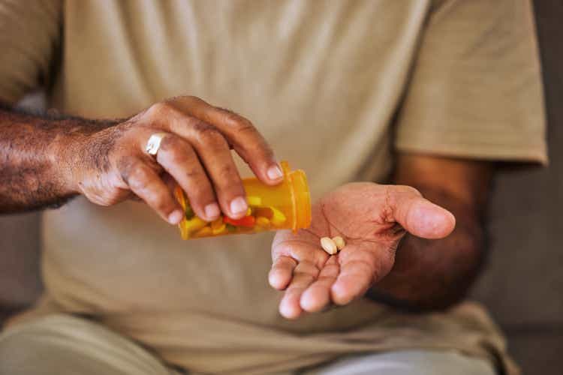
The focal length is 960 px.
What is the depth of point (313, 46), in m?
0.735
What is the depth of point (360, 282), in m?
0.519
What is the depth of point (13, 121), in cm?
63.9
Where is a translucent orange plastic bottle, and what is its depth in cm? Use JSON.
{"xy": [260, 209], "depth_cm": 54.5}
